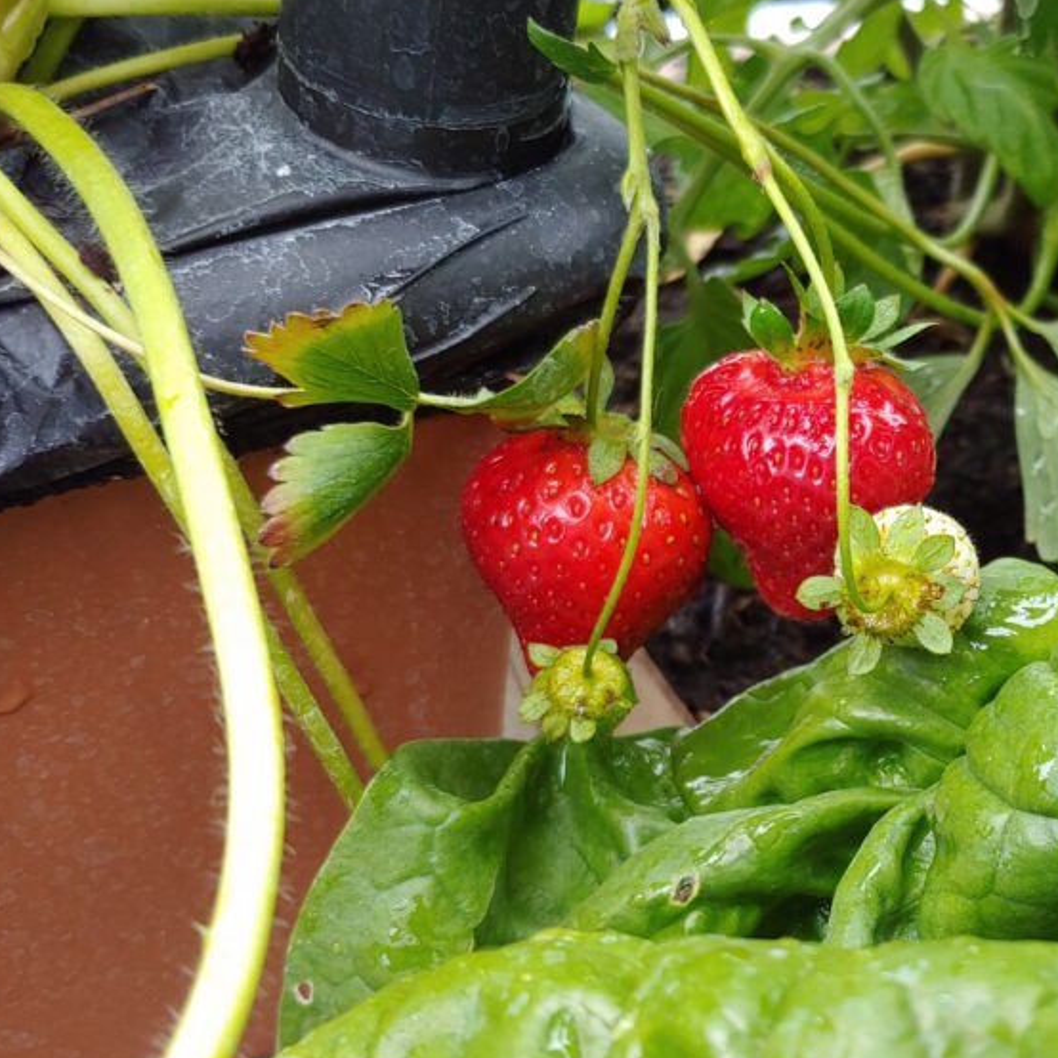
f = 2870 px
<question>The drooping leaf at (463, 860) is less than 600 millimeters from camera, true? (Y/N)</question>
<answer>Y</answer>
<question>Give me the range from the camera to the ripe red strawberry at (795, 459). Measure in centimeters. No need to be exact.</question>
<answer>around 36 centimeters</answer>
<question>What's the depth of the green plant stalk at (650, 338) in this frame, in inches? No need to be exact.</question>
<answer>around 14 inches</answer>
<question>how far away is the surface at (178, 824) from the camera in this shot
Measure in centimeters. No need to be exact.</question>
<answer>around 40 centimeters</answer>
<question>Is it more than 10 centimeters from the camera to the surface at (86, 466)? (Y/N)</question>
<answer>Y</answer>
